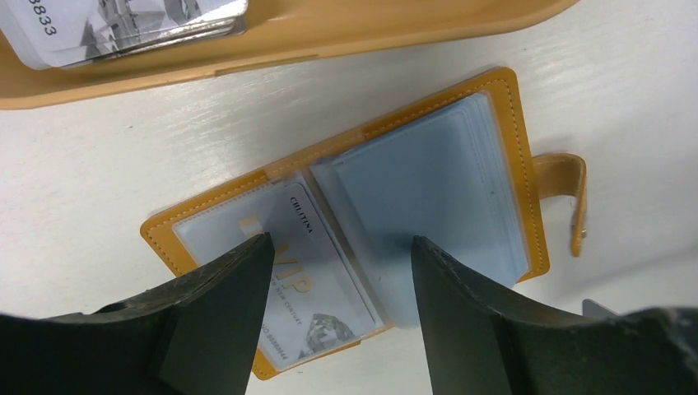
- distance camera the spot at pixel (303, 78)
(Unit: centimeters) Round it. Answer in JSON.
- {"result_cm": 13}
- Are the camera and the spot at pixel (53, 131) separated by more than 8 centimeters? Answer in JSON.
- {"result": true}
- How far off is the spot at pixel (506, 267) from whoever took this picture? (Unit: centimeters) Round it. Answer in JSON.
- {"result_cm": 16}
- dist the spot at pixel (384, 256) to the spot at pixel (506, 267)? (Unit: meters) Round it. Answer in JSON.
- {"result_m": 0.06}
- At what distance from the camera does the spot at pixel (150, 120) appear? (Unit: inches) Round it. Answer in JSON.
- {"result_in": 5}
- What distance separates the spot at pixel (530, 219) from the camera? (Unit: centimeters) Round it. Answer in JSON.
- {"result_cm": 16}
